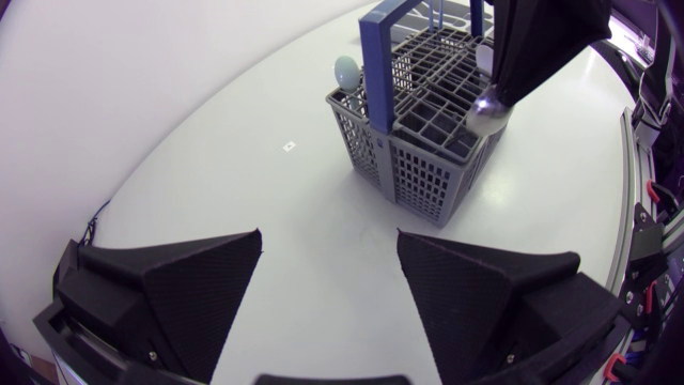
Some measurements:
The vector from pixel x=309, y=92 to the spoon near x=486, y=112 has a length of 40 centimeters.
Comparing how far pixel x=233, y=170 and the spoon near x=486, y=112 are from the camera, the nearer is the spoon near x=486, y=112.
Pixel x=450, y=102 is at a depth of 18 centimeters.
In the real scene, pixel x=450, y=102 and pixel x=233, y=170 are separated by 34 centimeters, point to point.
